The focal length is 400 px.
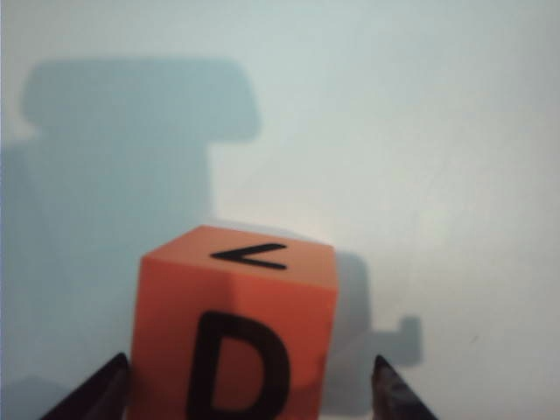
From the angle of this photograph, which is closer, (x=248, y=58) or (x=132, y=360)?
(x=132, y=360)

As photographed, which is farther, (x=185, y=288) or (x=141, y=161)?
(x=141, y=161)

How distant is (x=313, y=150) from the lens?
0.142 metres

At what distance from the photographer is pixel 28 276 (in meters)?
0.156

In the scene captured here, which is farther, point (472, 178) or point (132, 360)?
point (472, 178)

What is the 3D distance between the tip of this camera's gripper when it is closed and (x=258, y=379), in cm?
0.5

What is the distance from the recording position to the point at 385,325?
147mm

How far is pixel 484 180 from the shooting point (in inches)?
5.43

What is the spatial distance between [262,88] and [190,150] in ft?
0.113

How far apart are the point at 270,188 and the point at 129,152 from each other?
54 millimetres

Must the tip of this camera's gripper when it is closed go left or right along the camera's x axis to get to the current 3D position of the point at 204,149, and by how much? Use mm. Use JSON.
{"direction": "left", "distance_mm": 21}

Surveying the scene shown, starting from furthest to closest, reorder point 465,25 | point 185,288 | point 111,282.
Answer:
point 111,282 > point 465,25 > point 185,288

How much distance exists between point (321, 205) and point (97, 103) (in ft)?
0.295

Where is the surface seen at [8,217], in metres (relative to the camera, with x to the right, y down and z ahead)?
(-0.108, 0.002, 0.154)

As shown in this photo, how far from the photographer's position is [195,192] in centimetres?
14.7

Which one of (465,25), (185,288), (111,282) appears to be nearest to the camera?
(185,288)

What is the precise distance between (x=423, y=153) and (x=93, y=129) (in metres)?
0.120

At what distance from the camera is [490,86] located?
5.29 inches

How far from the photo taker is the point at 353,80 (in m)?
0.138

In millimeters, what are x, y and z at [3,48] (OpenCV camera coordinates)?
(-106, -60, 147)

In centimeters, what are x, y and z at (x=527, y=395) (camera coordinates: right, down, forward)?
(8.7, 6.7, 14.5)

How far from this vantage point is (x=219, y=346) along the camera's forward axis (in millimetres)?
97

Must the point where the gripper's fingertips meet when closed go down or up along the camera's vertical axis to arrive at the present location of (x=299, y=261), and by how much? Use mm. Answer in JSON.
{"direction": "up", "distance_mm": 23}

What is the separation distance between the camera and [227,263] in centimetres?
10.2

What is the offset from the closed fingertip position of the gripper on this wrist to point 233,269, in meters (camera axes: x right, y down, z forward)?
(-0.004, -0.024, 0.003)

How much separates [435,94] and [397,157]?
0.024 m

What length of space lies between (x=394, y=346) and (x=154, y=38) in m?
0.141
